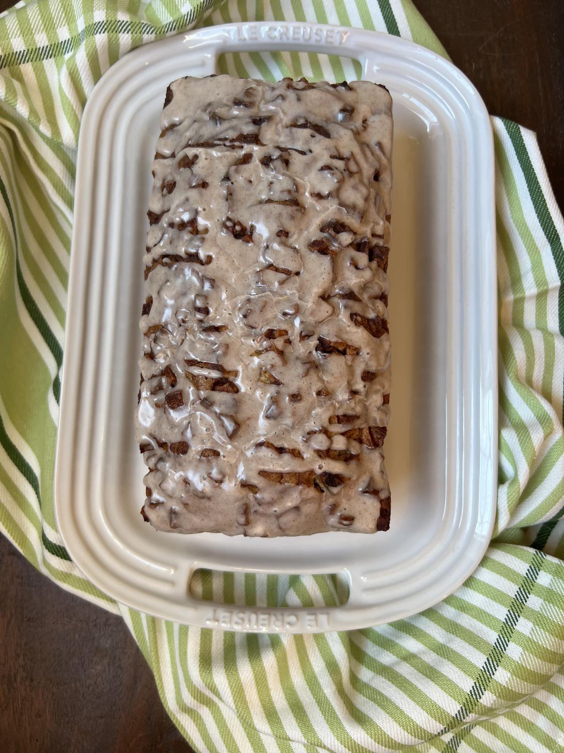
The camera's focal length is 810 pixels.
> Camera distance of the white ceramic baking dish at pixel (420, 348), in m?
0.459
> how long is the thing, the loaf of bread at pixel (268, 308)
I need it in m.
0.219
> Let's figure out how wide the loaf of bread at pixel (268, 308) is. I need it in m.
0.117
